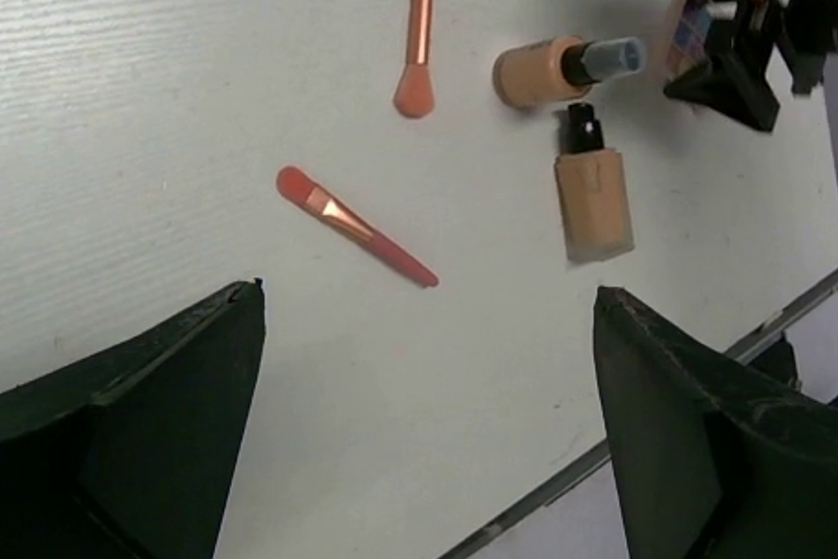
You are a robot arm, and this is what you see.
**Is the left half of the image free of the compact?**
Yes.

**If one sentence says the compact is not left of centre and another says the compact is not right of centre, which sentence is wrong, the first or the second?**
The second.

